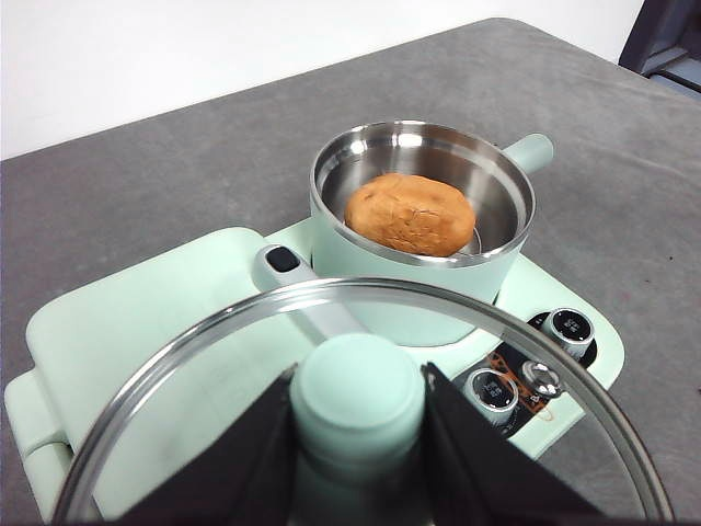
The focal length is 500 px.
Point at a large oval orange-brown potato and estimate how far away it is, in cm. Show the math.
Pixel: (411, 214)
Opposite edges: (349, 196), (474, 231)
Span in pixels = sqrt((474 - 349)**2 + (231 - 196)**2) = 130 px
Actual span ~ 9.0 cm
Depth = focal length * actual span / span in pixels = 500 * 9.0 / 130 = 34.6 cm
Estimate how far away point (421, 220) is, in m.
0.335
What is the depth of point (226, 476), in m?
0.077
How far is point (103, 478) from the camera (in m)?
0.251
